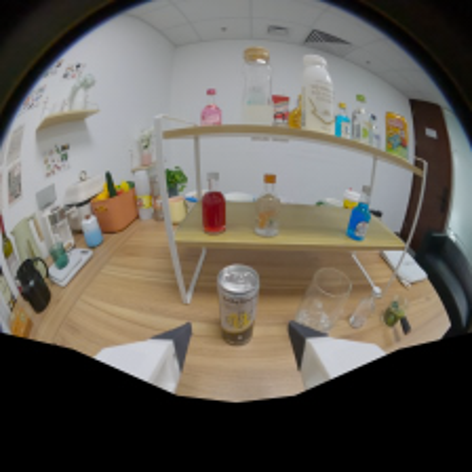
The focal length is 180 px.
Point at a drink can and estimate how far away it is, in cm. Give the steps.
Position in the image: (239, 304)
Opposite edges: (220, 304), (256, 304)
Span in pixels = 256 - 220 = 36 px
True span ≈ 4.6 cm
Depth = focal length * true span / span in pixels = 180 * 4.6 / 36 = 23.0 cm
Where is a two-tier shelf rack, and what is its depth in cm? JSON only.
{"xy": [306, 224], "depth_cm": 34.1}
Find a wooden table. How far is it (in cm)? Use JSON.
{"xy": [138, 300], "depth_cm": 36.1}
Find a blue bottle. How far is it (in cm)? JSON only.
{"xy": [359, 220], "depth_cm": 26.8}
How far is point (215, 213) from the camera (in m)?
0.284
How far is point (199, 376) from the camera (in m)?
0.226
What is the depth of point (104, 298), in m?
0.348
